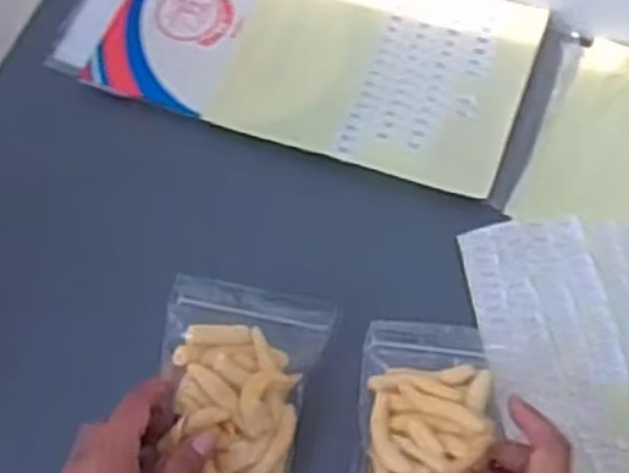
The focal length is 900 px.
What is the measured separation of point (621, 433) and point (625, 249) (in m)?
0.125

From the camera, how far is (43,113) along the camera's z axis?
650mm

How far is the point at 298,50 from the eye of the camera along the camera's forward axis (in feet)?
2.216

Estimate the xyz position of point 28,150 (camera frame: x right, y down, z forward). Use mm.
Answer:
(-201, -60, 643)

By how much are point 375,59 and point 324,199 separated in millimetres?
113

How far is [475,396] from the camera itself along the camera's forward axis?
496 mm

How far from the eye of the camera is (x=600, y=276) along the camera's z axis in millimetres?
588

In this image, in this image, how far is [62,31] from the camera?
0.694 metres

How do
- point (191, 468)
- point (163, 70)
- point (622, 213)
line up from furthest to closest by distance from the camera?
1. point (163, 70)
2. point (622, 213)
3. point (191, 468)

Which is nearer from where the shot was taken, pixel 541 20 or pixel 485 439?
pixel 485 439

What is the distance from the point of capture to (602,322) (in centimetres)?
57.4

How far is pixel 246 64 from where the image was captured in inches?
26.59

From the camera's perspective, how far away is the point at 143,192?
2.153 feet

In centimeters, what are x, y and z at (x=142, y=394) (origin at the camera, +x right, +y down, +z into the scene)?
(-9.6, 8.7, 49.8)

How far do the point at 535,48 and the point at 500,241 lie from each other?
0.495 ft

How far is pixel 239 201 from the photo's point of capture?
0.650 metres

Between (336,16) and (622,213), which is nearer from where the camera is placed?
(622,213)

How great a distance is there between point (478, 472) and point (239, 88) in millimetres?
333

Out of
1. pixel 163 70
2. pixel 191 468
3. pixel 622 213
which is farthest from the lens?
pixel 163 70

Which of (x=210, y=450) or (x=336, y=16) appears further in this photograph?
(x=336, y=16)

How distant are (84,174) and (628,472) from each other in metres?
0.416

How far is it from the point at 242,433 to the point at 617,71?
379mm

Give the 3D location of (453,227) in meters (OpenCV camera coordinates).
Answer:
(0.095, -0.006, 0.613)
